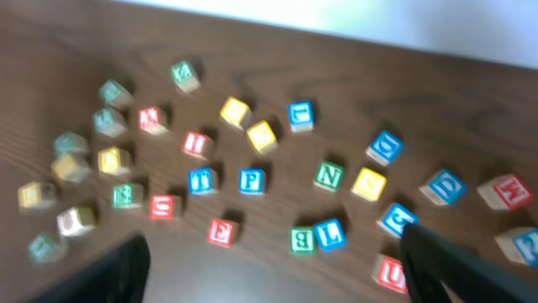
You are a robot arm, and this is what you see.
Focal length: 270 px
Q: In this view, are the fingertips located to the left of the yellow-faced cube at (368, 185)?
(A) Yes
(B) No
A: A
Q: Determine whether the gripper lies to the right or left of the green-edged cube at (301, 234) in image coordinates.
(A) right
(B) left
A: B
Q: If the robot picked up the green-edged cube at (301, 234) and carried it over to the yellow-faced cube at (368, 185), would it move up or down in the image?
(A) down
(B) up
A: B
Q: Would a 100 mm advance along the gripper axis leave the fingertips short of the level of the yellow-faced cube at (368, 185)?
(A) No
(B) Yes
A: B
